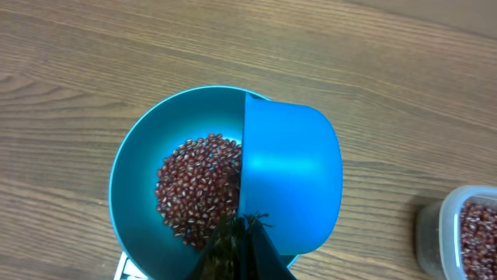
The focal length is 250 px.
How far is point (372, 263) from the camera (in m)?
0.288
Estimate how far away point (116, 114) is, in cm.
31.0
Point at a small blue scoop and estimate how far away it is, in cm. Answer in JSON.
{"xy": [290, 190], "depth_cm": 10.3}
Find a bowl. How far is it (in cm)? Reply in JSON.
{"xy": [203, 111], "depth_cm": 24.6}
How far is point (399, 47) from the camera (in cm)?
38.2
